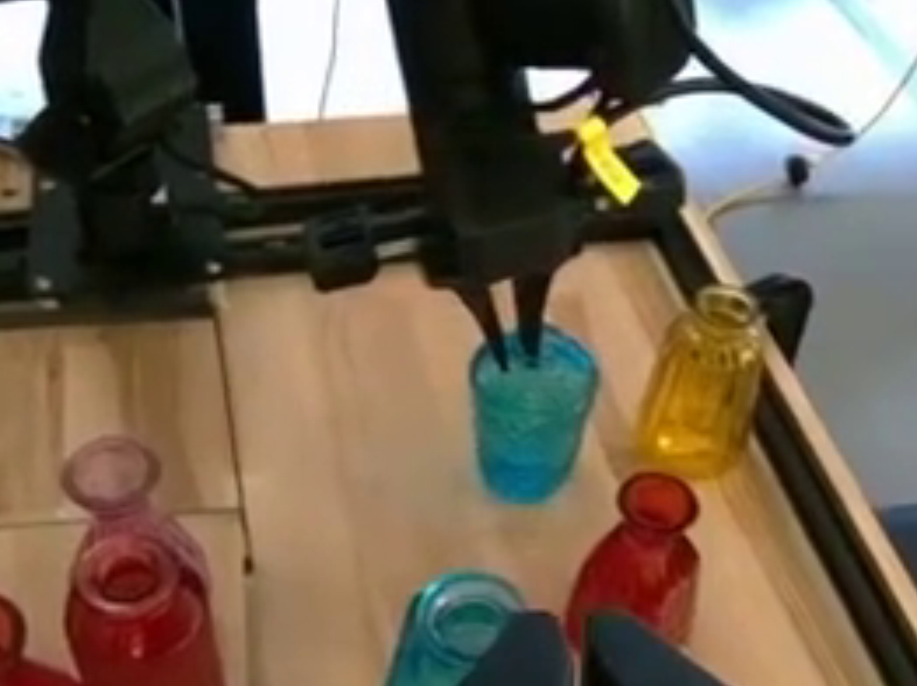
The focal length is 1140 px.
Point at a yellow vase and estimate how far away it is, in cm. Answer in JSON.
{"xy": [694, 425], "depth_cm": 64.4}
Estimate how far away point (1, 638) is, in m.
0.412
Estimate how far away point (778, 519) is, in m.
0.651
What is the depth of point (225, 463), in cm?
65.8
